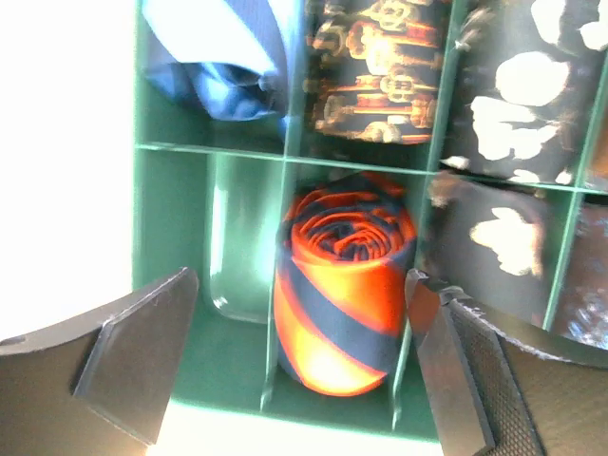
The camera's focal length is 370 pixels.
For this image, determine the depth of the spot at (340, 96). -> 13.7 centimeters.
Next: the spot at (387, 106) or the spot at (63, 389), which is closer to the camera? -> The spot at (63, 389).
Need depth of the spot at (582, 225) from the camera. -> 14.1 centimeters.
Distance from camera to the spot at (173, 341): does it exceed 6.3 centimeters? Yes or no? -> Yes.
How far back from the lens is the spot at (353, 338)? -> 14.9 centimeters.
